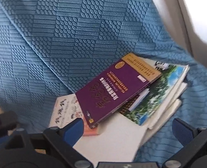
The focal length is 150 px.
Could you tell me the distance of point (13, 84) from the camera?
0.485 m

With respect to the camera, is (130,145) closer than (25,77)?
Yes

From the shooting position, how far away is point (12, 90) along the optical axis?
19.68 inches

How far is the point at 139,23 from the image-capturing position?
0.372 m

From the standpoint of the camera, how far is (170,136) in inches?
9.07

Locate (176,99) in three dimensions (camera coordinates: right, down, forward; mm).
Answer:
(138, 30, 268)

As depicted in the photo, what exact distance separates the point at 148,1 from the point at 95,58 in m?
0.211

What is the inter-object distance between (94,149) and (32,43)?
31.6cm

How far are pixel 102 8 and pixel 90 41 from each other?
0.094 m

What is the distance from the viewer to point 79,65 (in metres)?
0.434

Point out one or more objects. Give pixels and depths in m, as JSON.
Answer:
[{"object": "white book", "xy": [113, 139], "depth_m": 0.291}, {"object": "blue sofa back cushions", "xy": [63, 17], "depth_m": 0.359}, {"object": "green book", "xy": [157, 94], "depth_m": 0.301}, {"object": "purple book", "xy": [113, 89], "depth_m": 0.370}]

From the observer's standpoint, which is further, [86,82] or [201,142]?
[86,82]

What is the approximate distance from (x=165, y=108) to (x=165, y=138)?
0.197 ft

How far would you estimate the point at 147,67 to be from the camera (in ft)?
1.163

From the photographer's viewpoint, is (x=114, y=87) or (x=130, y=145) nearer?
(x=130, y=145)

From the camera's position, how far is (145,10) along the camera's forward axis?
0.348m

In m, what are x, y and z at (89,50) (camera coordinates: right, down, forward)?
(-0.040, -0.091, 0.415)

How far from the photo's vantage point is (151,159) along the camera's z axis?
0.223 meters
